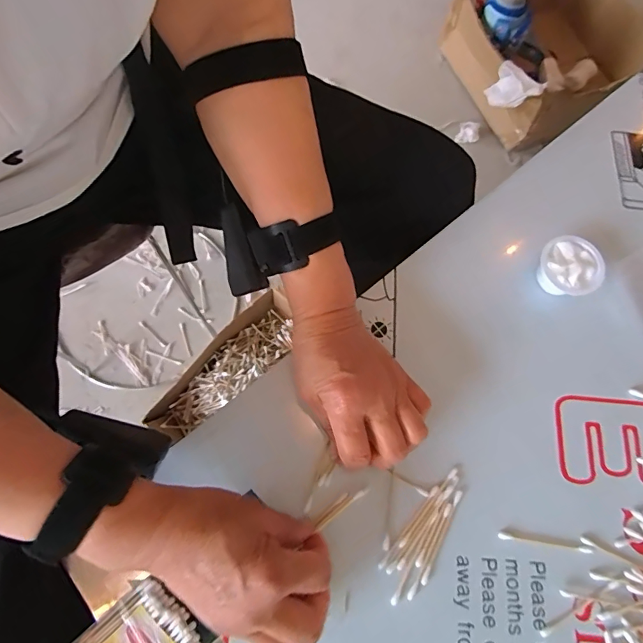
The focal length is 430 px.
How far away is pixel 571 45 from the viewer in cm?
104.2

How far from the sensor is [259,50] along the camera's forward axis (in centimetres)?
29.6

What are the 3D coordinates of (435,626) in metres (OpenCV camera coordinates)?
(0.081, 0.218, 0.310)

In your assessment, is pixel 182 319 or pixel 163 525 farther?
pixel 182 319

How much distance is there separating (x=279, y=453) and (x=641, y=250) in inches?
15.11

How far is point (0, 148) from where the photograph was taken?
0.631ft

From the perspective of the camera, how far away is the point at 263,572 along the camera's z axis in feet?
0.818

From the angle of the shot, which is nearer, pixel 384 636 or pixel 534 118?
pixel 384 636

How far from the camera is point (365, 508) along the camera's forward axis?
1.085 ft

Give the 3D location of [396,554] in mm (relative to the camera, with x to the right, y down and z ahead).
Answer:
(55, 172, 321)

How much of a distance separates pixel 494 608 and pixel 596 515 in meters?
0.108

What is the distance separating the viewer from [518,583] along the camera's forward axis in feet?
1.057

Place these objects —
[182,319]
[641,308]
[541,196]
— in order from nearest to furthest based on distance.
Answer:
1. [641,308]
2. [541,196]
3. [182,319]

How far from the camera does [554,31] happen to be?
41.80 inches

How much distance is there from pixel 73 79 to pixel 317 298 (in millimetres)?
190

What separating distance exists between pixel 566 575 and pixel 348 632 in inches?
6.56

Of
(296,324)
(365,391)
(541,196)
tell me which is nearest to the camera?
(365,391)

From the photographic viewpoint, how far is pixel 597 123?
0.463 m

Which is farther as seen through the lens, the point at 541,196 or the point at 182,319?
the point at 182,319

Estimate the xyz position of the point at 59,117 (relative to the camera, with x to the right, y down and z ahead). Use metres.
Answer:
(-0.126, -0.098, 0.209)

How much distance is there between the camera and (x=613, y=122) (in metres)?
0.460

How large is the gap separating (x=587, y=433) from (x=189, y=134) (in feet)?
1.330

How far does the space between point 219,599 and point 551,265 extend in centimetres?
35.3
